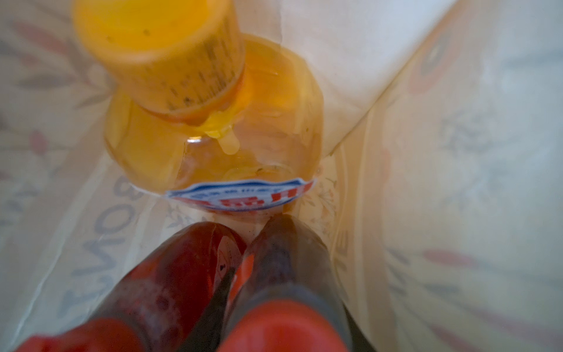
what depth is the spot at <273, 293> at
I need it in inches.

2.4 inches

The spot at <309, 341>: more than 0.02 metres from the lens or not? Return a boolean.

True

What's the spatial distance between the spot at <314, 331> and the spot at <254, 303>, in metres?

0.018 metres

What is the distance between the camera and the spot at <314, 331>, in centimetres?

5.3 centimetres

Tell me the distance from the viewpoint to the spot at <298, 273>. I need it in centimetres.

6.7 centimetres

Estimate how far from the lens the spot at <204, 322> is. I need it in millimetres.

61 millimetres

